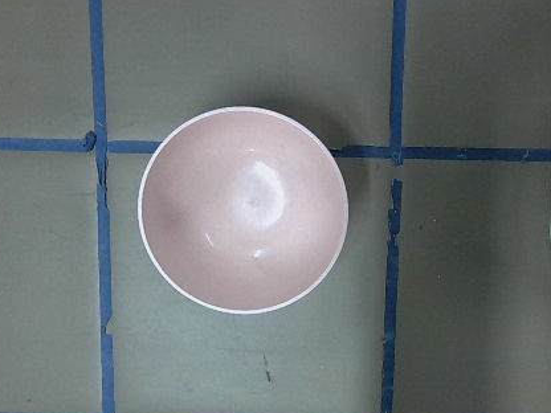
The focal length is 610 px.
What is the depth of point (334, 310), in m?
0.517
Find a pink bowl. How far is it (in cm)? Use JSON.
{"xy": [244, 201], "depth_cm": 49.5}
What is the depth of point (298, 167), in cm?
47.9
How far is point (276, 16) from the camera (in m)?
0.481
